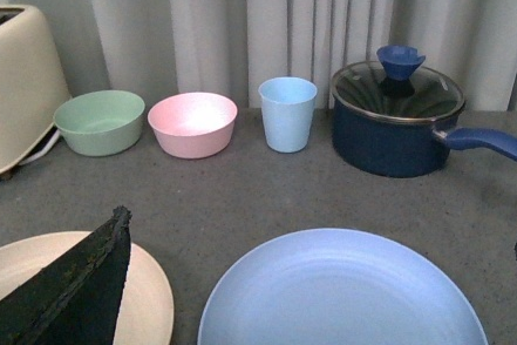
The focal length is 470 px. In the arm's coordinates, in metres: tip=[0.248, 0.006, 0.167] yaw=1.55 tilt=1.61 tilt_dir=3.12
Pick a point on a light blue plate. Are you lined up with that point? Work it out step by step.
Light blue plate: at (346, 319)
Going straight down, the gripper lands: below the picture
Offset right in the picture: about 0.038 m
Offset up in the picture: about 0.194 m
Picture right, in the arm's axes = (cos(yaw), sin(yaw)) = (cos(1.55), sin(1.55)) = (0.021, 1.000)
Picture up, in the arm's axes = (-sin(yaw), cos(yaw)) = (-1.000, 0.021)
Move = offset right * picture right + offset up * picture up = 0.038 * (0.021, 1.000) + 0.194 * (-1.000, 0.021) = (-0.193, 0.042) m
New position = tip + move = (0.248, 0.006) + (-0.193, 0.042) = (0.055, 0.048) m
Length of the move = sqrt((-0.193)^2 + 0.042^2) = 0.198 m
Lined up (within 0.02 m)? 0.198 >= 0.02, so no
